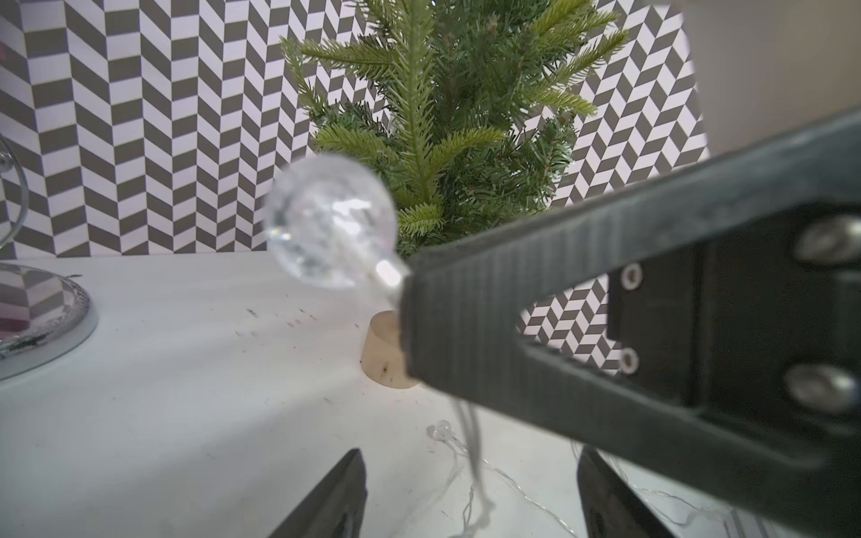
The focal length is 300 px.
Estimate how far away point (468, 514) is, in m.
0.24
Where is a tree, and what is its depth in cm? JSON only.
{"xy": [462, 62], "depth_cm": 22.7}
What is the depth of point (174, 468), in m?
0.20
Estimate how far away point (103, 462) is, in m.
0.19
